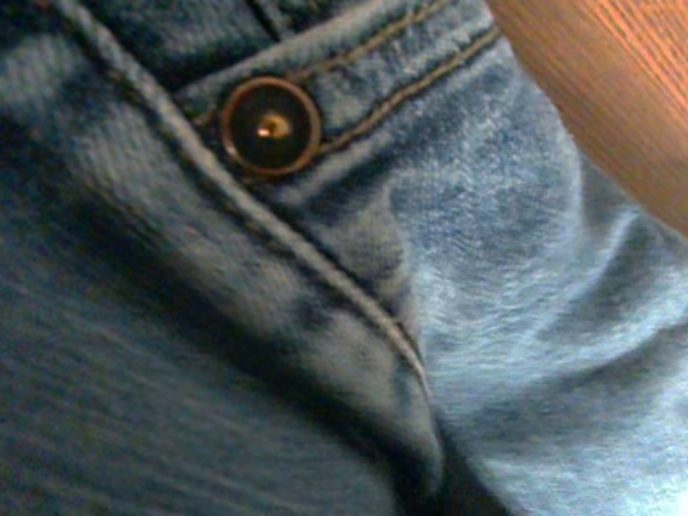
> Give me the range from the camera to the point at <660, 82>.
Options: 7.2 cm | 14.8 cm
14.8 cm
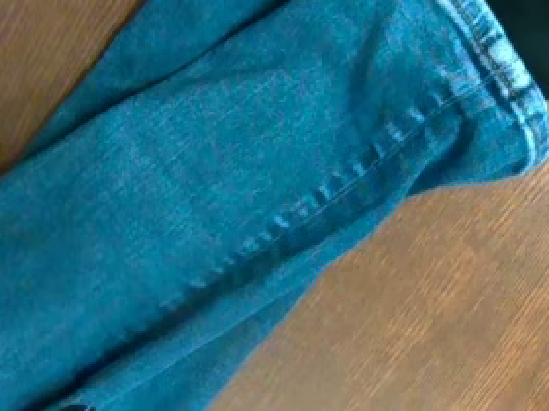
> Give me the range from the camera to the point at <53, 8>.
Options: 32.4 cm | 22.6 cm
32.4 cm
